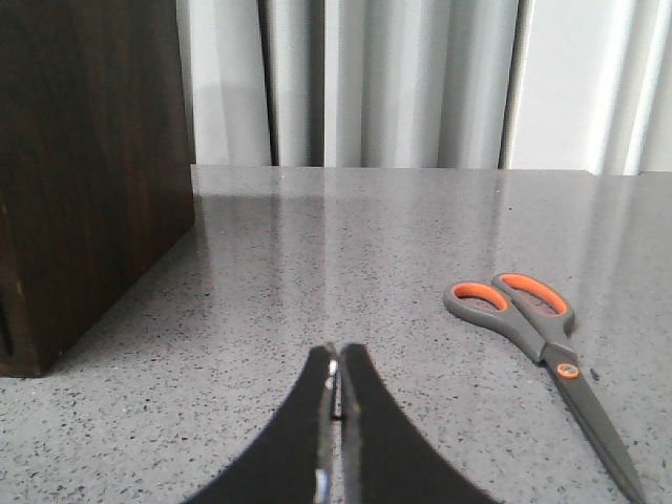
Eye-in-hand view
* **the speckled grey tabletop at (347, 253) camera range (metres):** 0.443
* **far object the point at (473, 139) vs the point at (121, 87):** point at (473, 139)
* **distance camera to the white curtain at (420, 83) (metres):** 0.710
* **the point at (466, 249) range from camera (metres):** 0.453
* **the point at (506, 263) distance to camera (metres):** 0.427
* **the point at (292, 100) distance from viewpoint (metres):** 0.723
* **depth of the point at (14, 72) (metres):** 0.243
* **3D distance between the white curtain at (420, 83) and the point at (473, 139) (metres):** 0.112
